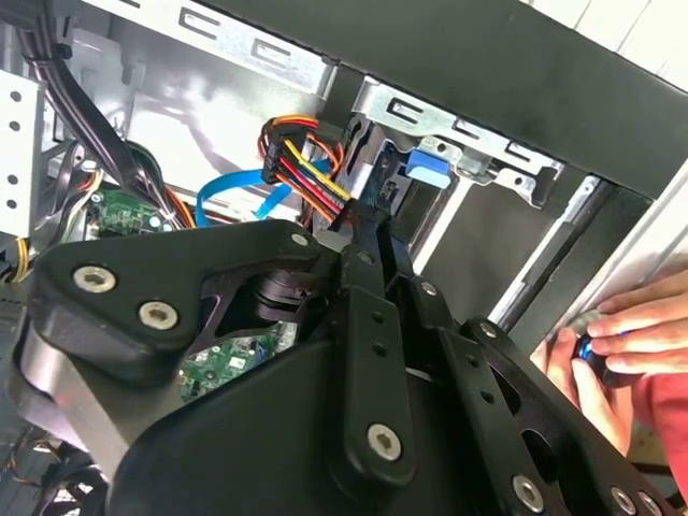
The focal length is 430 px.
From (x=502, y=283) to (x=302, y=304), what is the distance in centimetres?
12.7

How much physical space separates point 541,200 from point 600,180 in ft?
0.07

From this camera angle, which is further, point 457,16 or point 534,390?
point 457,16

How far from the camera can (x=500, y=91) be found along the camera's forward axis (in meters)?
0.14

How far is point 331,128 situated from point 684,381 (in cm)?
64.1

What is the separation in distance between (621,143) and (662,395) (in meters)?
0.58

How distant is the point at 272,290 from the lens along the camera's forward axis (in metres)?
0.11

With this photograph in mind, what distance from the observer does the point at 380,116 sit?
144mm

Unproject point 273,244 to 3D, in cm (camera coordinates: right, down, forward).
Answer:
(-1.6, -0.3, 10.3)

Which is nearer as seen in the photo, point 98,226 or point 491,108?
point 491,108

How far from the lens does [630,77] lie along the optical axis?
13.8cm

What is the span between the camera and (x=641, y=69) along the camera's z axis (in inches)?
5.43

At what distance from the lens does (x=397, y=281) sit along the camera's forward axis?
130 millimetres

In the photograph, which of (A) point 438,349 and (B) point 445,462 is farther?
(A) point 438,349

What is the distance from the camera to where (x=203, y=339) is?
9.4 cm

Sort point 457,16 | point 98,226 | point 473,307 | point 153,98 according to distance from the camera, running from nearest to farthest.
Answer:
point 457,16
point 473,307
point 153,98
point 98,226

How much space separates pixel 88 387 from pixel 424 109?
125mm

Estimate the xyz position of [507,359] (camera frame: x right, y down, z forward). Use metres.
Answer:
(0.042, 0.026, 0.108)

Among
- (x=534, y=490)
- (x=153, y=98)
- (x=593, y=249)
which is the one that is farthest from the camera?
(x=153, y=98)

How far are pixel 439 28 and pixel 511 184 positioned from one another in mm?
71

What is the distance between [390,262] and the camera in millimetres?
136

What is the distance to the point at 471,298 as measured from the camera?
0.24 m

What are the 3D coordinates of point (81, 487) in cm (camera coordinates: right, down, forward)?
(-21.8, 19.4, 35.3)
